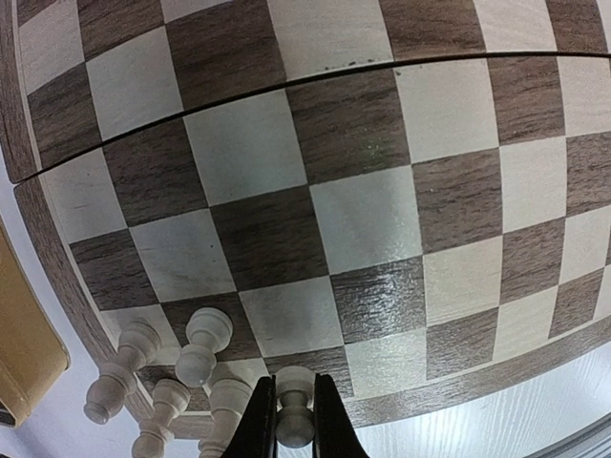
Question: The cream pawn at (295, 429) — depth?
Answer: 79mm.

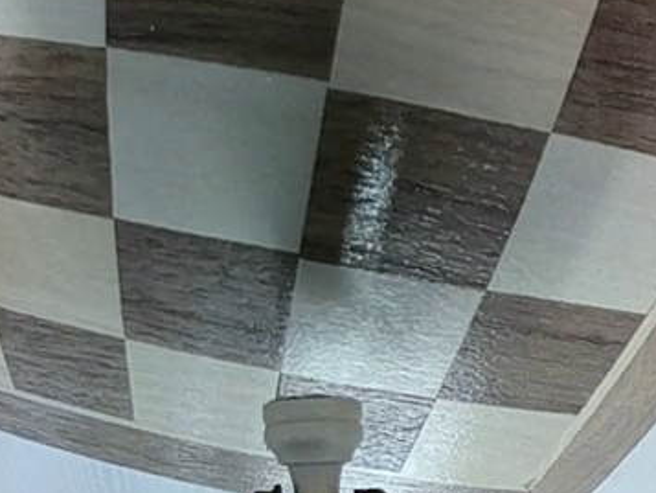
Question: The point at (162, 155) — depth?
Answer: 89mm.

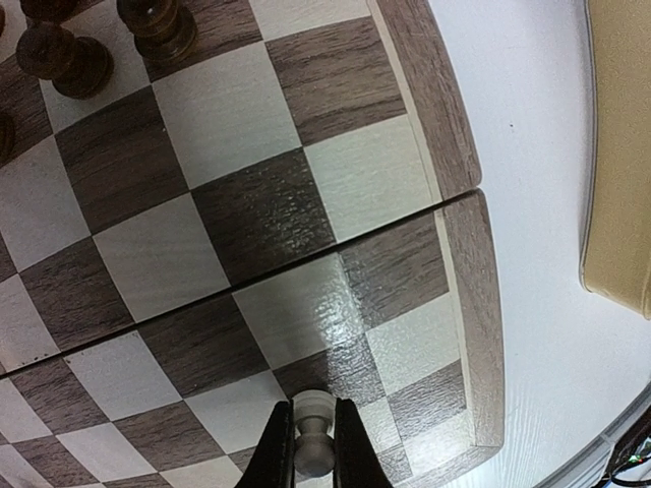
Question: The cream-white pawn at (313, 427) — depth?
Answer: 90mm.

